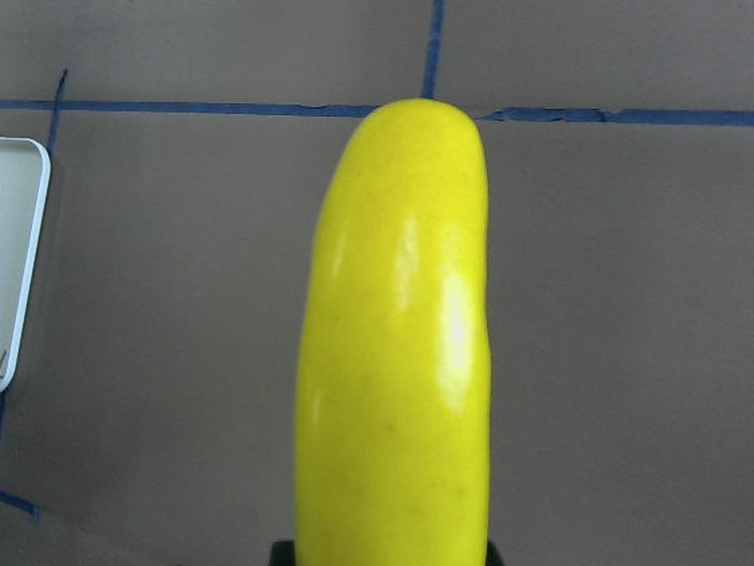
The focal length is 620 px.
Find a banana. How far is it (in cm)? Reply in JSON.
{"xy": [395, 361], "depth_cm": 12.1}
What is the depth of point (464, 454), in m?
0.122
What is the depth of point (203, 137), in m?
0.567
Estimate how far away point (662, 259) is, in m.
0.401
